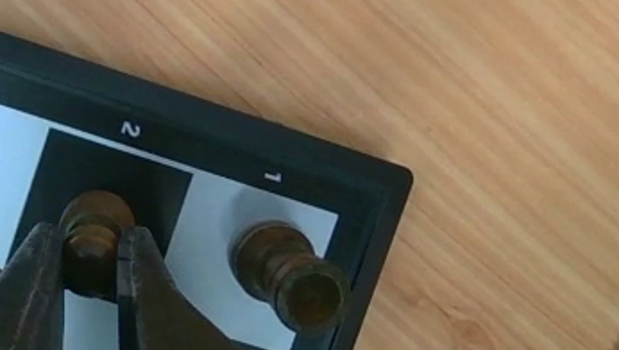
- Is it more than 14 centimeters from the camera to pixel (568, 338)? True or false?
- true
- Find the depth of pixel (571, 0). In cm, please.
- 19.9 centimeters from the camera.
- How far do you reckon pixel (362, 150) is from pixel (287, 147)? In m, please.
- Roughly 0.028 meters.
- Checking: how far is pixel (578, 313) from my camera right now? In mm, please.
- I'd say 211 millimeters.
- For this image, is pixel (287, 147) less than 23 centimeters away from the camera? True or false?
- true
